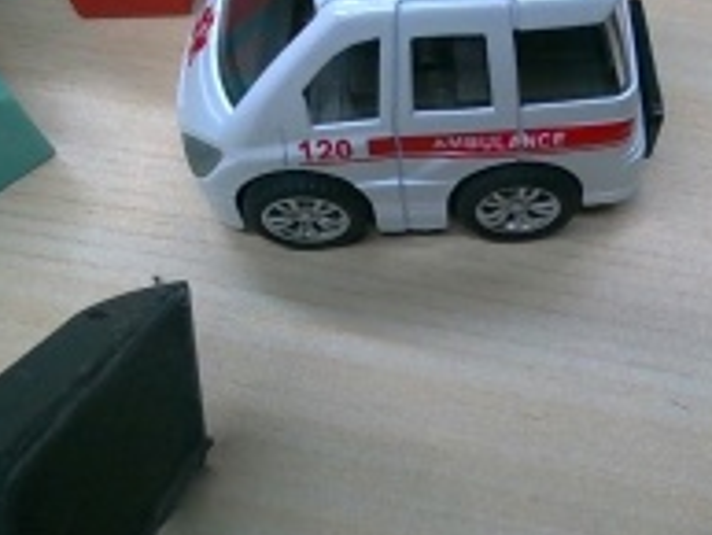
Prompt: Find the depth of pixel 274,94. Measure in centimeters.
Response: 9.3 centimetres

Prompt: Given pixel 592,304 and pixel 178,337, return the one closer to the camera.
Response: pixel 178,337

Prompt: Can you tell how far the toy ambulance at 422,49 is from the camera in centimeters?
Response: 9.0 centimetres

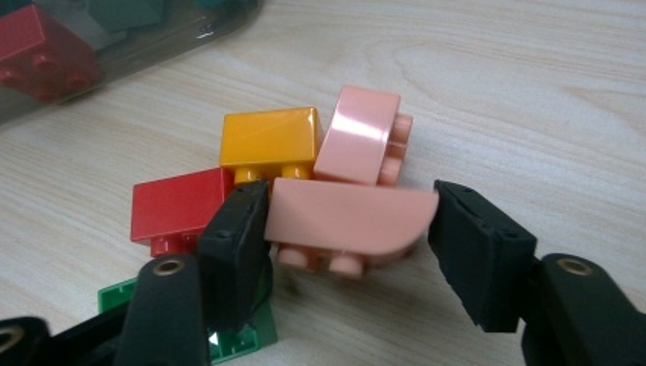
Prompt: Find the depth of the red brick at 175,209. Measure in centimeters.
Response: 10.3 centimetres

Prompt: Given the curved pink brick at 346,218 and the orange brick at 271,138, return the one closer to the camera.
Response: the curved pink brick

Prompt: Can you tell how far pixel 271,165 is from the camera in centimeters?
Response: 10.4 centimetres

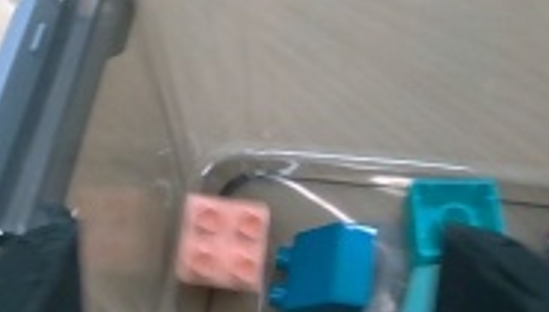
Prompt: Find the depth of the pink brick at 224,239. Measure in centimeters.
Response: 24.5 centimetres

Prompt: Given pixel 342,218 and pixel 167,87, return the one closer to the camera.
Response: pixel 167,87

Prompt: Can you tell how far the blue brick at 330,274 is from the camera in centimeters?
Response: 22.6 centimetres

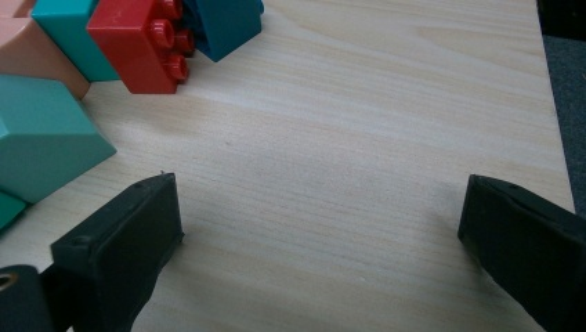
Prompt: Find the depth of pixel 460,65. Measure in centimeters.
Response: 13.3 centimetres

Prompt: Can you tell how far the red brick at 141,44 is from the camera in centimeters?
Response: 10.3 centimetres

